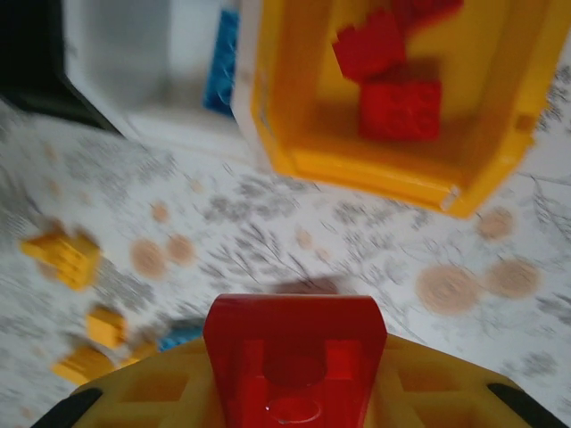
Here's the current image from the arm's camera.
The spot at pixel <392, 307> further away than the spot at pixel <244, 308>?
A) Yes
B) No
=> A)
The spot at pixel <200, 374> — depth?
A) 6.8 cm
B) 13.8 cm
C) 3.4 cm
=> A)
How far from the camera would you say the spot at pixel <314, 163> is?
A) 20.4 cm
B) 30.5 cm
=> A)
How much distance lies between the spot at pixel <397, 223> and the spot at pixel <392, 307>, point to point?
A) 18.7 cm
B) 6.6 cm
C) 3.9 cm
D) 11.1 cm
=> B)
Give the depth of the spot at pixel <397, 223> relative to the camera.
A) 6.6 cm
B) 12.6 cm
C) 3.5 cm
D) 24.1 cm
=> D)
